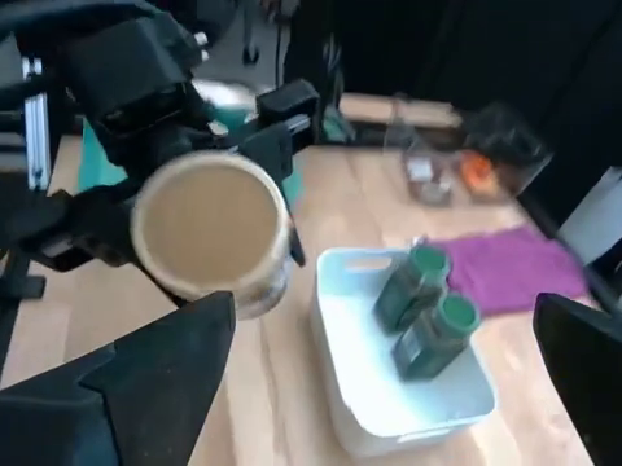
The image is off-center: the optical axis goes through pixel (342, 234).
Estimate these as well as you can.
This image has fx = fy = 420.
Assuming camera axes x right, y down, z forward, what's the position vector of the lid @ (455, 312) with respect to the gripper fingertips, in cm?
(9.4, 5.2, 28.3)
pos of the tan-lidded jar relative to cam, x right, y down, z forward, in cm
(-5.5, -0.7, 17.3)
